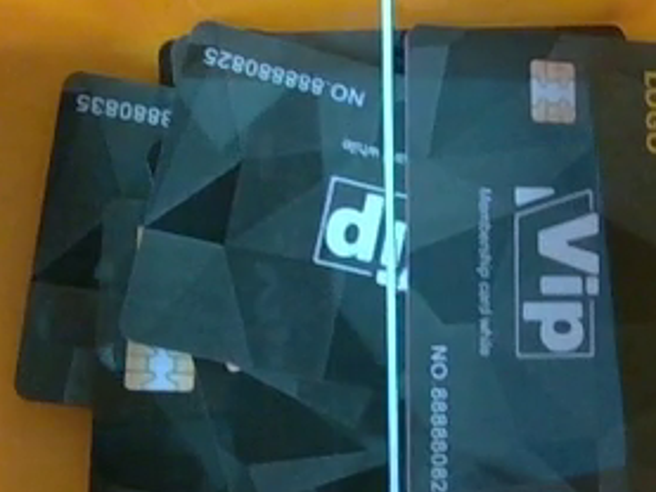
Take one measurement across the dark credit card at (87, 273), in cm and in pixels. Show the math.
Real span ≈ 5.2 cm
Endpoints: (66, 403), (120, 79)
Span in the image = √((120 - 66)² + (403 - 79)²) = 328 px
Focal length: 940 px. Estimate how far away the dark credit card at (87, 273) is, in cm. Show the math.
Distance from the camera = focal length · real span / span in the image = 940 · 5.2 / 328 = 14.9 cm
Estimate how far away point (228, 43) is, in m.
0.150
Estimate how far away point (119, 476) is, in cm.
14.6
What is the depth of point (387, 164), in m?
0.147
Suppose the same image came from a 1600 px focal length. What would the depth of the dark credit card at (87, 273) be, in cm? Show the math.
Distance from the camera = focal length · real span / span in the image = 1600 · 5.2 / 328 = 25.4 cm
